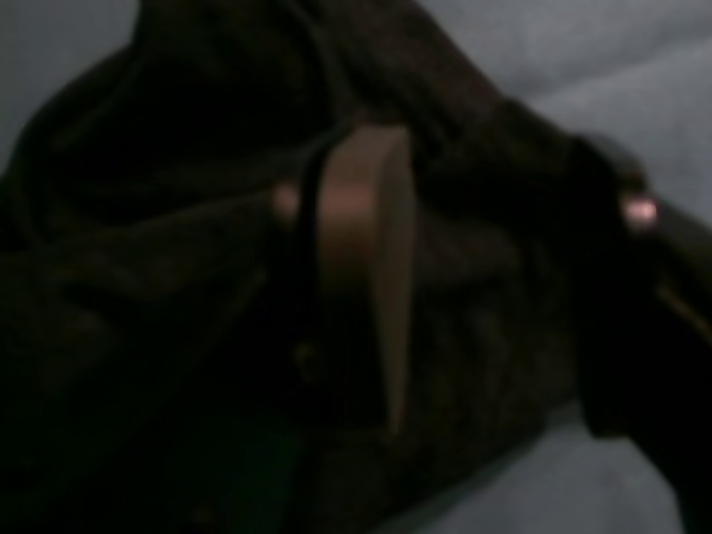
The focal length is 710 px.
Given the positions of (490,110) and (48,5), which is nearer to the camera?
(490,110)

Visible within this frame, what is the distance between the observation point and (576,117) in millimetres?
189

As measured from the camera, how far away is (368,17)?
0.529ft

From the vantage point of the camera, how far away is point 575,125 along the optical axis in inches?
7.42

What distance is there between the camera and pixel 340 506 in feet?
0.553

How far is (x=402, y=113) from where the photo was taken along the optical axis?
6.20 inches

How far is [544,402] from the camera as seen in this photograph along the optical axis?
17.2 cm

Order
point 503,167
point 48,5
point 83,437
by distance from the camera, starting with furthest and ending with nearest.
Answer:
point 48,5, point 503,167, point 83,437

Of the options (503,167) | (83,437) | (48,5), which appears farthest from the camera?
(48,5)

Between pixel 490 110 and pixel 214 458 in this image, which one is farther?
pixel 490 110

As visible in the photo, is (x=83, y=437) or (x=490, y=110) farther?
(x=490, y=110)

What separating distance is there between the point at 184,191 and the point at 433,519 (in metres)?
0.102

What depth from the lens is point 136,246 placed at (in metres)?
0.159

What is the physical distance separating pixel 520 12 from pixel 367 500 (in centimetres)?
13.7

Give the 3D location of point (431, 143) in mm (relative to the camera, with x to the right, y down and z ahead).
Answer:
(17, -28, 157)

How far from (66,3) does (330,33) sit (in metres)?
0.112

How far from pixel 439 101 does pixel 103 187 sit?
0.079 m

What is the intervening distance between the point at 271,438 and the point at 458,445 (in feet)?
0.272

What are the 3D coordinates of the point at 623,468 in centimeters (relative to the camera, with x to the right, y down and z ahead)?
(6.9, 5.2, 17.7)

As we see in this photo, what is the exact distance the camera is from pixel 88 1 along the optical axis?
22.6 cm

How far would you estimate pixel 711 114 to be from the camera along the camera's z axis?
0.181 metres

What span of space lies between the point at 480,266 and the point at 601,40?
0.282ft

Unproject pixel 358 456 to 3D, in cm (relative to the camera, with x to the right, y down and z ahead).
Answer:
(0.2, 4.2, 16.2)
